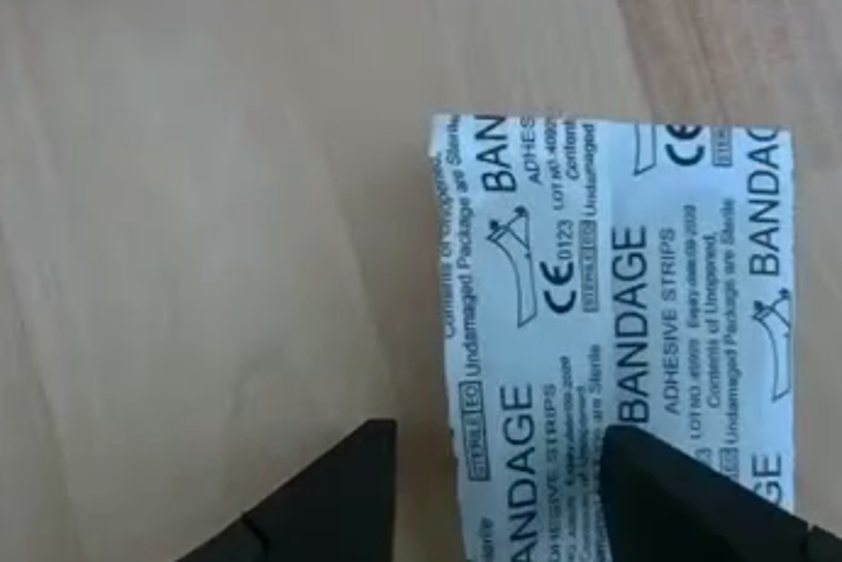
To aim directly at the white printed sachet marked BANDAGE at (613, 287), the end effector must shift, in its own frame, up.
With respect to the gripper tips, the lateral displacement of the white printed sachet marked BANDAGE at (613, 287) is 1.5 centimeters to the right.
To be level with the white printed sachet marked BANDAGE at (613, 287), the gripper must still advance 0.5 centimeters.
